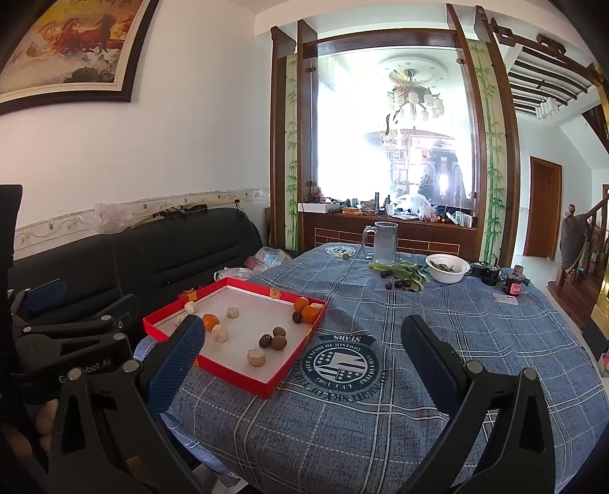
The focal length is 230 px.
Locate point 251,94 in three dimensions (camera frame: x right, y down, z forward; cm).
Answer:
(-40.7, -125.6, 154.8)

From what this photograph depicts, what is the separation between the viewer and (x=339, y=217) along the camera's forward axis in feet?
4.725

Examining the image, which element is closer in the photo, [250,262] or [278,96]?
[250,262]

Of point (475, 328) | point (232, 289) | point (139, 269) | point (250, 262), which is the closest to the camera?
point (475, 328)

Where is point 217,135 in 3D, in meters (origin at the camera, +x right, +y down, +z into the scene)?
(-0.583, -0.797, 1.400)

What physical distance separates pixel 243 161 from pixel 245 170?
0.239 ft

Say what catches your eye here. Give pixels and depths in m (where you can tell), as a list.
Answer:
- white bowl (447, 268): 0.593 m
- orange (210, 321): 0.355 m
- glass mug (385, 243)
- red tray (244, 382): 0.247 m

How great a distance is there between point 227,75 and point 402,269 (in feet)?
5.595

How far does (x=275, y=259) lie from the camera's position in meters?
1.242

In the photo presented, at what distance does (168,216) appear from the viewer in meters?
1.138

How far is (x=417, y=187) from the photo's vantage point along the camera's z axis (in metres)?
1.343

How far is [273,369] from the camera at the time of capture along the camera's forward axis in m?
0.293

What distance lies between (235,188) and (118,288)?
1.145m

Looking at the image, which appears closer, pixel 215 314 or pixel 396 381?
pixel 396 381

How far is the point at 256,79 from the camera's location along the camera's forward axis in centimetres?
153.9

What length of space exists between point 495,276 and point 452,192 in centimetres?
91.7

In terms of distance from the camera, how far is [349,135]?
1.489 m

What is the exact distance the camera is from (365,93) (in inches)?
52.35
